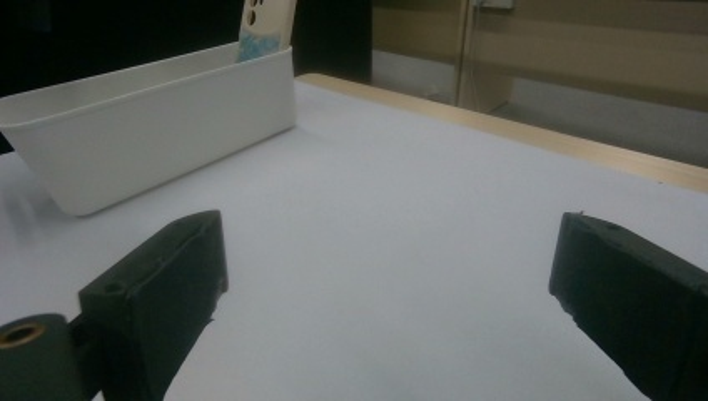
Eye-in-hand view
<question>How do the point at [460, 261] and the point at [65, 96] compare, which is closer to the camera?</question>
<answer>the point at [460, 261]</answer>
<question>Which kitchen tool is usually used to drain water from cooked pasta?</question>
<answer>A colander</answer>
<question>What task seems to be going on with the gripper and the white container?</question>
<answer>The gripper seems to be putting items into the container or taking them out.</answer>
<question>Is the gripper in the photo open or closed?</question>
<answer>It is open.</answer>
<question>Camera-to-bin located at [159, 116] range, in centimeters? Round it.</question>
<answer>about 33 centimetres</answer>
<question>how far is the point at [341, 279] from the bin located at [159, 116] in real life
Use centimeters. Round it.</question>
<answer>about 23 centimetres</answer>
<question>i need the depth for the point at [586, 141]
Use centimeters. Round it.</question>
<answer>about 43 centimetres</answer>
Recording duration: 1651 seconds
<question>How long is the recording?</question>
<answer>1651 seconds</answer>
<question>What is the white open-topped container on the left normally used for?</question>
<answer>It is normally used for holding and storing small items.</answer>
